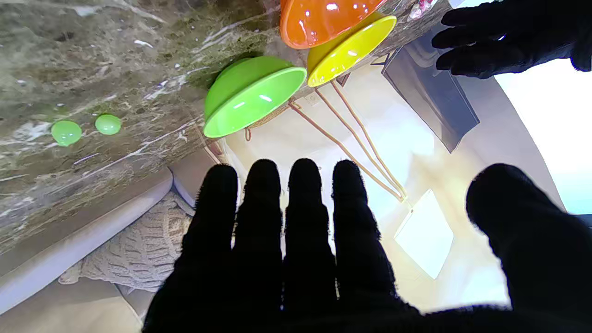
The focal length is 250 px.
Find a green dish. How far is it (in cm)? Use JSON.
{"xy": [260, 81], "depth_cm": 25.5}
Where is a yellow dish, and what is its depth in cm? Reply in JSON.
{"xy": [329, 53], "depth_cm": 31.2}
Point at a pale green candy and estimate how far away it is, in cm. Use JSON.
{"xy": [66, 132], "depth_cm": 20.8}
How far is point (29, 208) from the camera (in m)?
0.33
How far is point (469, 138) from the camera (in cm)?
107.7
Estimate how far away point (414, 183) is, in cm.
86.1
